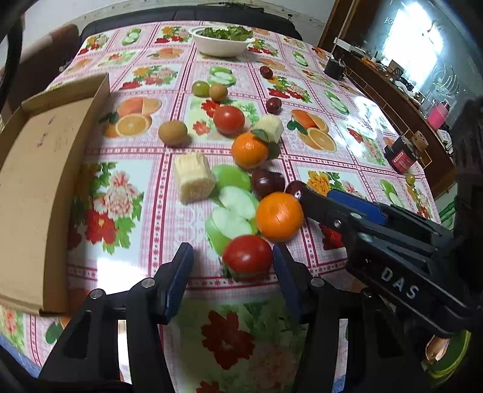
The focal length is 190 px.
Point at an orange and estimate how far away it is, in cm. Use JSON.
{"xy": [279, 216], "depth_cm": 12.4}
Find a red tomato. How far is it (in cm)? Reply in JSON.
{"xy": [228, 119], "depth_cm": 17.8}
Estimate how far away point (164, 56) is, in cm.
29.4
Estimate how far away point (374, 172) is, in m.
0.223
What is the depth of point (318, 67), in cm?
43.5
